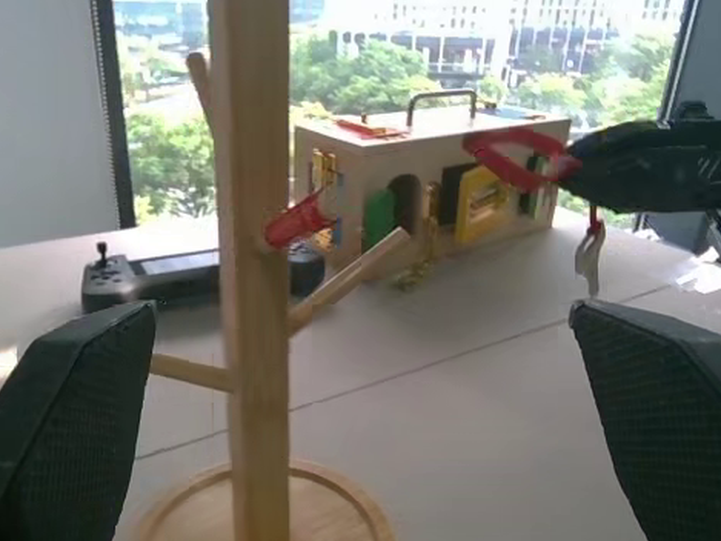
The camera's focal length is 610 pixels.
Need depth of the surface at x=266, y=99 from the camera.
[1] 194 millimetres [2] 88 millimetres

[1]

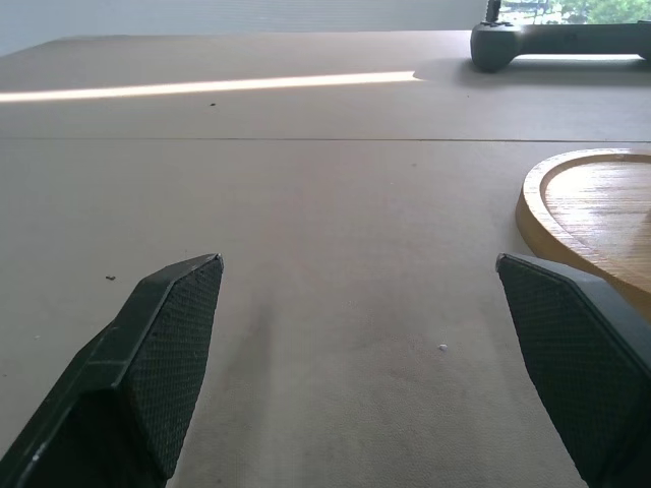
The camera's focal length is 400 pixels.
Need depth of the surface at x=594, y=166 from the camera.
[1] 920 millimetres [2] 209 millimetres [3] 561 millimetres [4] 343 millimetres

[2]

